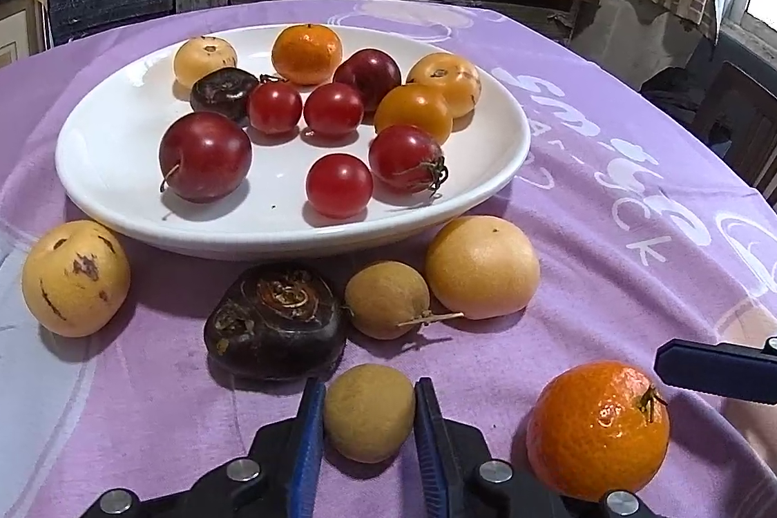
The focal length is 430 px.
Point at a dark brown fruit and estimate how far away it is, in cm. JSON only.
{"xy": [275, 324], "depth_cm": 12.6}
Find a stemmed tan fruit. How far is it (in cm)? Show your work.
Location: (385, 300)
Edges: (349, 314), (427, 285)
Size in pixels = √((427 − 349)² + (314 − 285)²) = 83 px
Real size ≈ 2.8 cm
Depth = focal length × real size ÷ size in pixels = 430 × 2.8 ÷ 83 = 14.5 cm
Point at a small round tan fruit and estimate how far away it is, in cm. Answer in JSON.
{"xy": [369, 420], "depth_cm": 10.6}
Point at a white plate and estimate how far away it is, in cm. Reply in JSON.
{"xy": [113, 158], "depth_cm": 19.1}
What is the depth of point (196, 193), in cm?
16.4
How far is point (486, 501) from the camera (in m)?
0.07
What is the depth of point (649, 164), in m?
0.28
